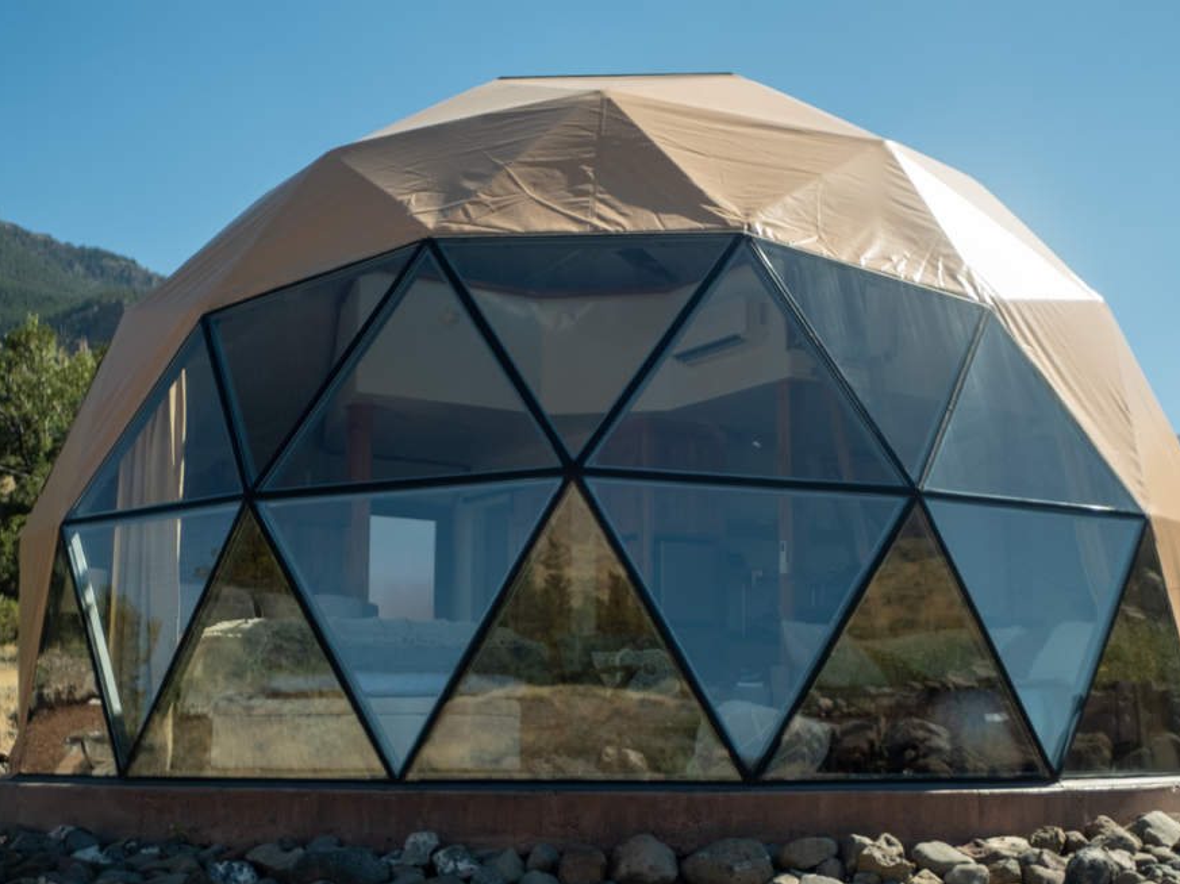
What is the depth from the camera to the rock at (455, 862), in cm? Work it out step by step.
Edges: (431, 862), (478, 862)
Actual span across the line of sight ≈ 29.8 cm
Span in the image = 478 − 431 = 47 px
Focal length ≈ 1040 px
Distance = focal length × actual span ÷ span in the image = 1040 × 29.8 ÷ 47 = 659.4 cm
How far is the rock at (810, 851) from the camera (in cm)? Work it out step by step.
Edges: (775, 863), (837, 844)
Actual span across the line of sight ≈ 41.4 cm
Span in the image = √((837 − 775)² + (863 − 844)²) = 65 px
Distance = focal length × actual span ÷ span in the image = 1040 × 41.4 ÷ 65 = 662.4 cm
